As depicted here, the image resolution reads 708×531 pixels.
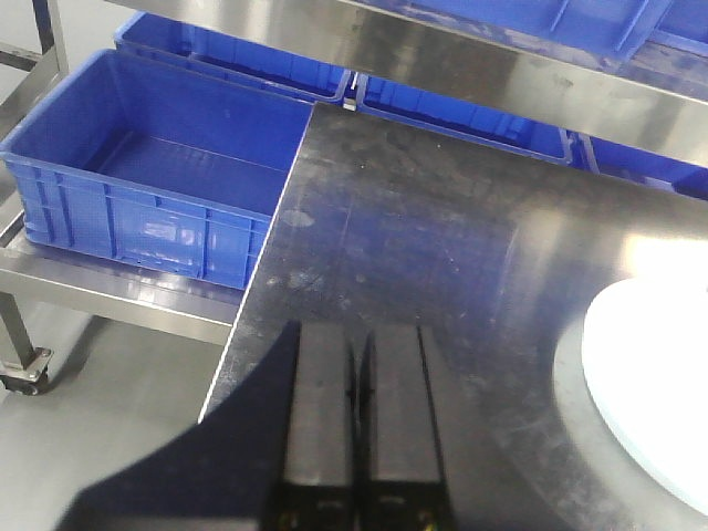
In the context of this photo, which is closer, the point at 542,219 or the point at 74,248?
the point at 542,219

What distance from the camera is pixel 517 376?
0.35m

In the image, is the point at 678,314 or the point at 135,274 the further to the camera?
the point at 135,274

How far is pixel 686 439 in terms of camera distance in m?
0.34

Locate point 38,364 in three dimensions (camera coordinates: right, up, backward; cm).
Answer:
(-57.9, -23.2, -105.5)

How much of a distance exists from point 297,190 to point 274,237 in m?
0.06

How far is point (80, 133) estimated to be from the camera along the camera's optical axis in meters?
0.93

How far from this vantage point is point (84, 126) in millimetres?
937

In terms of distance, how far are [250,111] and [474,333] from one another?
0.74 m

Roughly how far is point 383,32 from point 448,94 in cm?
8.0

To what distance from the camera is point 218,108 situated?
1.01m

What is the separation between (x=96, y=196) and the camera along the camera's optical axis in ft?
2.49

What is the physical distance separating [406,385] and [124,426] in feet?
3.79

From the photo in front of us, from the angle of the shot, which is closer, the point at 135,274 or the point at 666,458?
the point at 666,458

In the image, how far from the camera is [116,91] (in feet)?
3.32

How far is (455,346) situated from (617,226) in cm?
22.7

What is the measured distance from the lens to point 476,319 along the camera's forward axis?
37.9 cm

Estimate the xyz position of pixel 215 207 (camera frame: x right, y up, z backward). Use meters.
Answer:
(-0.171, 0.047, -0.738)

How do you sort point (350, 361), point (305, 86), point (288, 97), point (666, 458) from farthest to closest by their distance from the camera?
point (305, 86), point (288, 97), point (666, 458), point (350, 361)

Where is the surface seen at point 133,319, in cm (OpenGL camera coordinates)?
(-31.3, -11.5, -82.6)

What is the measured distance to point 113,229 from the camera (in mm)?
806

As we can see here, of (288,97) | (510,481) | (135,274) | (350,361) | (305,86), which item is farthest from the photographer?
(305,86)

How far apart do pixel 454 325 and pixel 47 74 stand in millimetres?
1362
